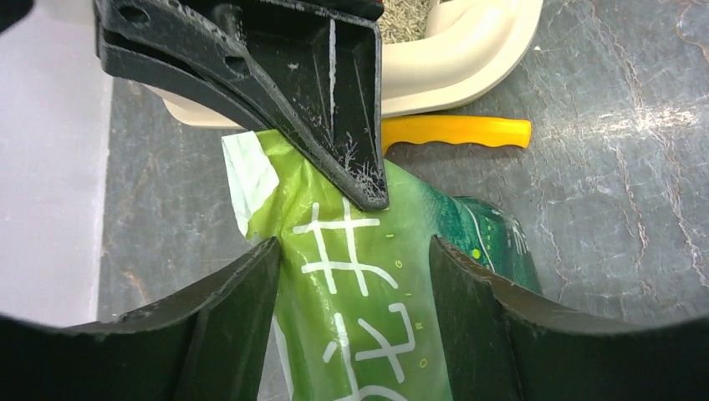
how much to nudge the hand left or right for the yellow handle at (491, 131)
Measure in inches. Leave out the unit. Count left as positive.
Answer: -4.2
How far is the yellow handle at (491, 131) beyond where the jaws currently end, along the gripper axis in inches? Leave out the unit.
Answer: 5.6
